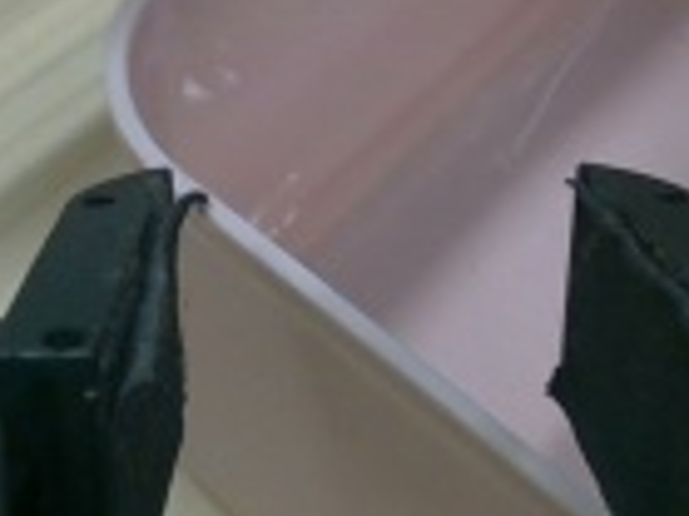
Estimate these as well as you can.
Question: How much more remote from the camera is the point at (x=458, y=255) than the point at (x=344, y=414)?
Answer: The point at (x=458, y=255) is farther by 12.2 cm.

Question: How much more remote from the camera is the point at (x=557, y=151) than the point at (x=656, y=429)?
Answer: The point at (x=557, y=151) is farther by 20.4 cm.

Question: How much more remote from the camera is the point at (x=458, y=210) than the point at (x=101, y=310)?
Answer: The point at (x=458, y=210) is farther by 20.3 cm.

Question: What's the z-distance of the point at (x=478, y=215) from the camera?
Answer: It's roughly 27.8 cm from the lens.

